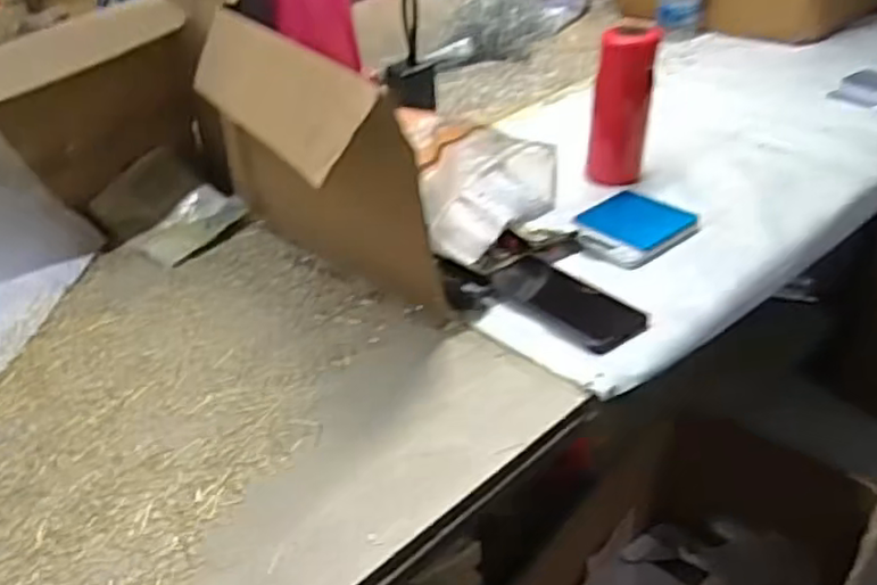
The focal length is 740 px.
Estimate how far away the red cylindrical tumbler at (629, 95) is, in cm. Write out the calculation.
Endpoints: (634, 25), (608, 187)
Actual span: about 20.0 cm
Span in the image = sqrt((634 - 608)^2 + (187 - 25)^2) = 164 px
Depth = focal length * actual span / span in the image = 740 * 20.0 / 164 = 90.2 cm
